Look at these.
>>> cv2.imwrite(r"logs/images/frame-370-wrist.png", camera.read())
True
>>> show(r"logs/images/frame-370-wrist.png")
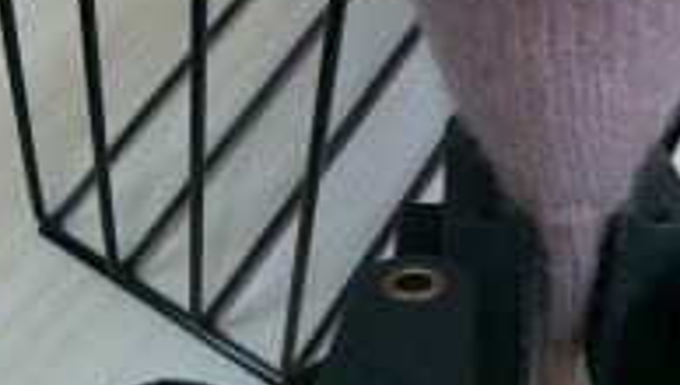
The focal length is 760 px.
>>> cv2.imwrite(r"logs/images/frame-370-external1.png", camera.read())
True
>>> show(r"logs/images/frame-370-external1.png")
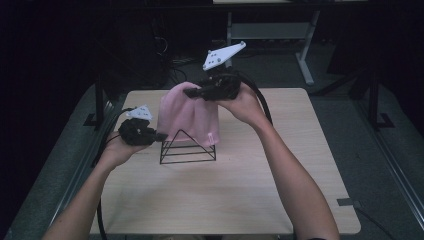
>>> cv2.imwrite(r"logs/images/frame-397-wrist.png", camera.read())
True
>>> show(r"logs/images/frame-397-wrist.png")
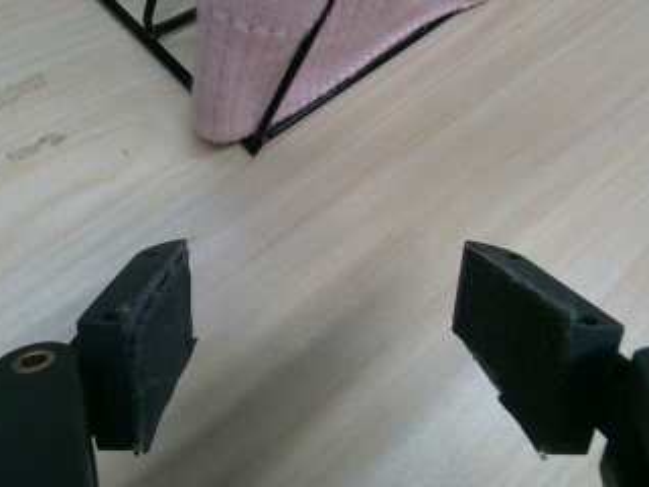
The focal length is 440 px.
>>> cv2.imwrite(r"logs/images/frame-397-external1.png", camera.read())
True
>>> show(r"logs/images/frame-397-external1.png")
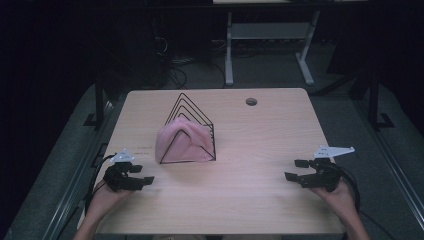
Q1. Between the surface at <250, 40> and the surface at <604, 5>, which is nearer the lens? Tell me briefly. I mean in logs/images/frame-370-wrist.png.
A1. The surface at <604, 5> is closer to the camera.

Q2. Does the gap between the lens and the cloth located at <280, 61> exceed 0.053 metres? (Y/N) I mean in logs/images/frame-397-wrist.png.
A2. Y

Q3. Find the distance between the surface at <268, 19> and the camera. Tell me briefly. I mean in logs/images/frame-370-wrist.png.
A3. Depth: 0.286 metres.

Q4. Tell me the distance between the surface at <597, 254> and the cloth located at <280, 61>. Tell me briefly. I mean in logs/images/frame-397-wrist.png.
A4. Estimated: 0.132 metres.

